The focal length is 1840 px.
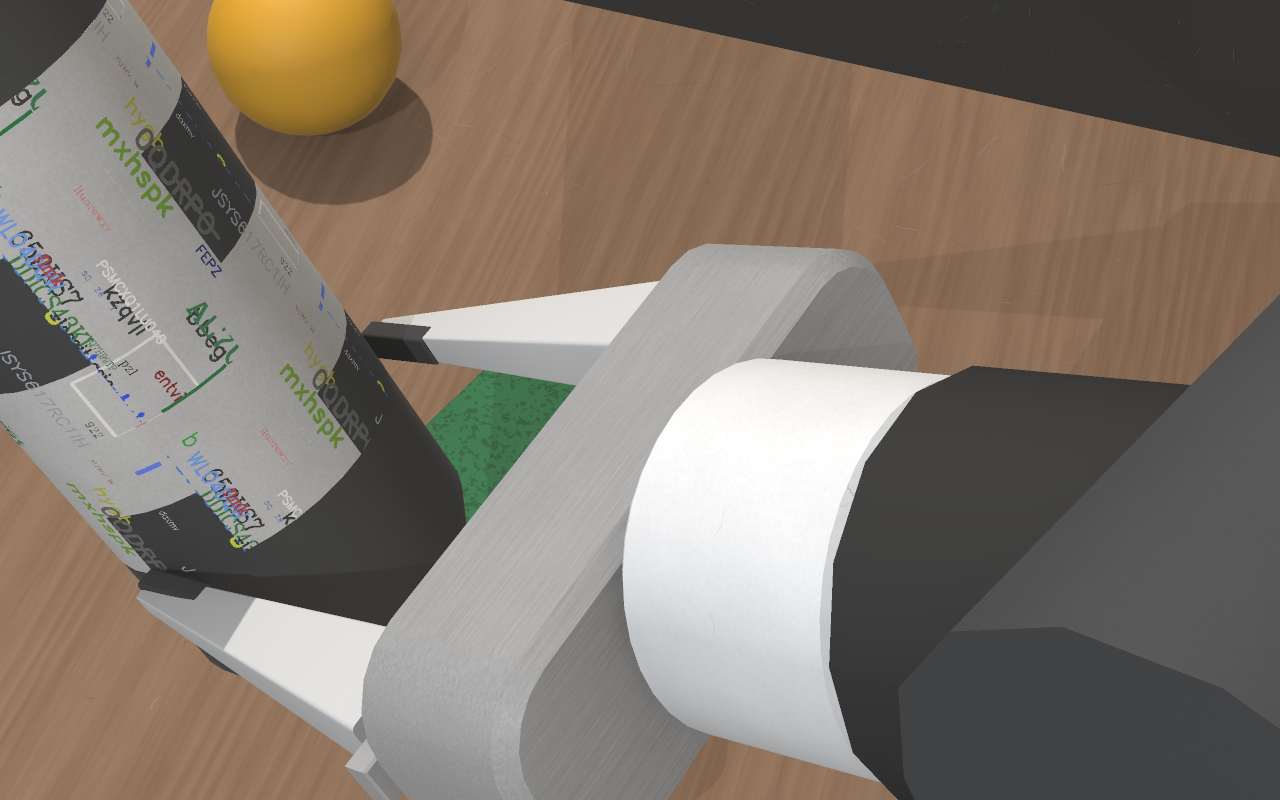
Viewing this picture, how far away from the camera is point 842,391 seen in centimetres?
29.9

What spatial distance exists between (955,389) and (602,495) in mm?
68

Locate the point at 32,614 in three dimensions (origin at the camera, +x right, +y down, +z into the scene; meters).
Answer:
(-0.210, 0.074, 0.638)

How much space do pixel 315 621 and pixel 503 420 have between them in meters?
0.290

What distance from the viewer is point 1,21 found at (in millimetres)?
341

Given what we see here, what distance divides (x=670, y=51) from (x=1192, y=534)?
633 mm

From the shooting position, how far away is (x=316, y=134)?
0.768 meters

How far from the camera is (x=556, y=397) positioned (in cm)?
65.6

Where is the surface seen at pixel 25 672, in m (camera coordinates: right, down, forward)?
(-0.208, 0.092, 0.623)

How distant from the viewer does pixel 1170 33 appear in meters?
2.074

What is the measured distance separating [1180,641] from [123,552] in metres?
0.273

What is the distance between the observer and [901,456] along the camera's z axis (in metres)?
0.275

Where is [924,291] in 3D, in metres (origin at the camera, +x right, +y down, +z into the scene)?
(0.114, -0.044, 0.739)

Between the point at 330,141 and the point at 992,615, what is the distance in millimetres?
601

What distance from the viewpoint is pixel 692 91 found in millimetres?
810

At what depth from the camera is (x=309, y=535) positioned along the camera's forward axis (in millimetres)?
408

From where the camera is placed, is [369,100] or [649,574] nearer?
[649,574]

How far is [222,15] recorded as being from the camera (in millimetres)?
743

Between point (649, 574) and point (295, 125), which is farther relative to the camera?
point (295, 125)

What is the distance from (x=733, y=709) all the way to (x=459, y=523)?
154 millimetres
